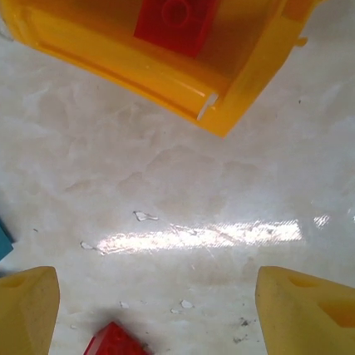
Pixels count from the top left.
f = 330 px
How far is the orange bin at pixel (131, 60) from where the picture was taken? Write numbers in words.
six inches
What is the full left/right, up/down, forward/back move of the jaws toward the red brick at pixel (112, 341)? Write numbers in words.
left one inch, down six inches, forward three inches
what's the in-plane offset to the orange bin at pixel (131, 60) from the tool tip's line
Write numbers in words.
left zero inches, up two inches
